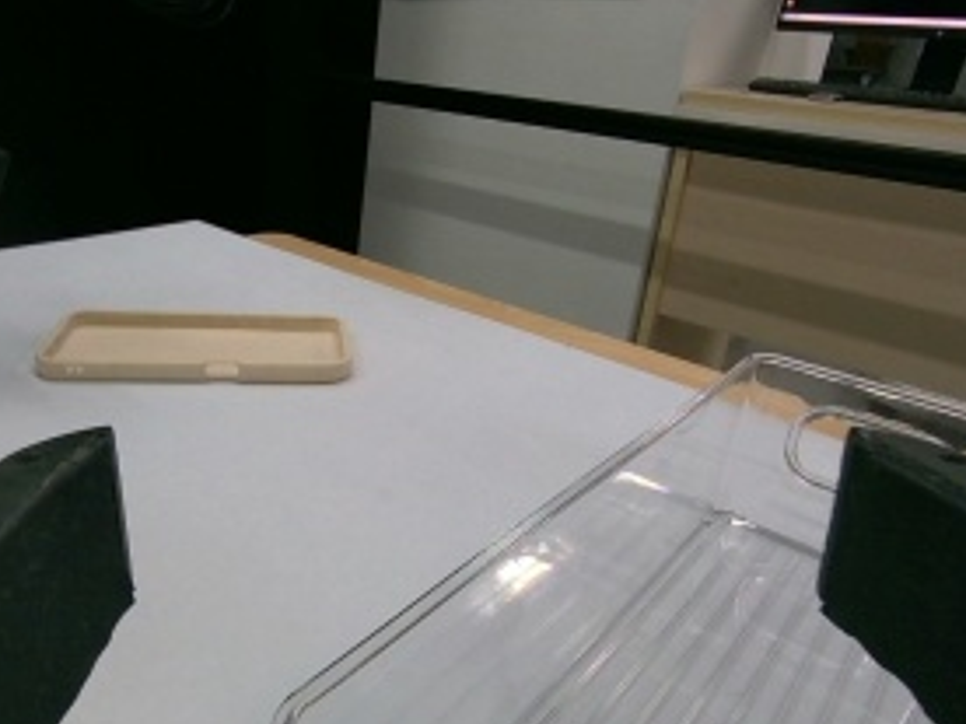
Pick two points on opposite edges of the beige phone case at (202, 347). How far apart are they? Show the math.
True size ≈ 17.1 cm
Edge pixels: (47, 345), (348, 350)
Apparent size = √((348 − 47)² + (350 − 345)²) = 301 px
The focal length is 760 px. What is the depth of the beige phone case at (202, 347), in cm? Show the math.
Depth = focal length × true size ÷ apparent size = 760 × 17.1 ÷ 301 = 43.2 cm
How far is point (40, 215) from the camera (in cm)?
134.3
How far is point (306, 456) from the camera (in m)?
0.344
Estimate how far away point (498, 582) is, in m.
0.170
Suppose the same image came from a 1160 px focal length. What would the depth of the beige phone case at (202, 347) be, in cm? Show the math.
Depth = focal length × true size ÷ apparent size = 1160 × 17.1 ÷ 301 = 65.9 cm
